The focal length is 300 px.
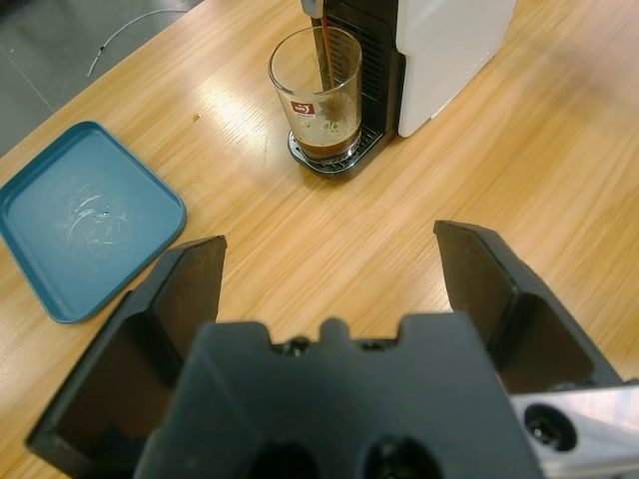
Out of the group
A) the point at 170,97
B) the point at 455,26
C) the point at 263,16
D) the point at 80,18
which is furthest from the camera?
the point at 80,18

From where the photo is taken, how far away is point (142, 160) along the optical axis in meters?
0.35

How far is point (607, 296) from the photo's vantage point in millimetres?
239

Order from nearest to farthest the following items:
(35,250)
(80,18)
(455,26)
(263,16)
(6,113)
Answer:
(455,26) → (35,250) → (263,16) → (6,113) → (80,18)

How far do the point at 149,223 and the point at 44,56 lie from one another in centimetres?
249.3

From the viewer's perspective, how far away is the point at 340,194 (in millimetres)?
304

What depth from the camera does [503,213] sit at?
276mm

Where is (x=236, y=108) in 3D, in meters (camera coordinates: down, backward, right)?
(-0.184, -0.363, -0.111)

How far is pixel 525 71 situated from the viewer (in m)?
0.33

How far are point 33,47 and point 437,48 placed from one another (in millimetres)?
2860

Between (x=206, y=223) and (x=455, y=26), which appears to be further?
(x=206, y=223)

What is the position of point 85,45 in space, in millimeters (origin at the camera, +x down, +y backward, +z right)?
(-1307, -1754, -1476)

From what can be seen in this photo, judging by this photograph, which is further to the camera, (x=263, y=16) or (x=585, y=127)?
(x=263, y=16)

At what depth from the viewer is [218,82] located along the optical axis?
383 mm

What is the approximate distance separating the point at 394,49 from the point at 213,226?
22.6cm

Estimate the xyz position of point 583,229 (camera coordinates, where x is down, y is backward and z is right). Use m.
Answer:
(-0.027, -0.261, 0.229)

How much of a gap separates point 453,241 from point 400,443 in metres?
0.08

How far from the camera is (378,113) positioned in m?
0.28

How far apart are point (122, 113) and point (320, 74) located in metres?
0.29

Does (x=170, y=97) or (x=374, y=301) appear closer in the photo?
(x=374, y=301)

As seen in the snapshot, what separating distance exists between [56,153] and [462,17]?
18.76 inches

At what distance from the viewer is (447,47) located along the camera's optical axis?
0.821ft

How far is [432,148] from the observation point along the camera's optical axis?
12.18 inches
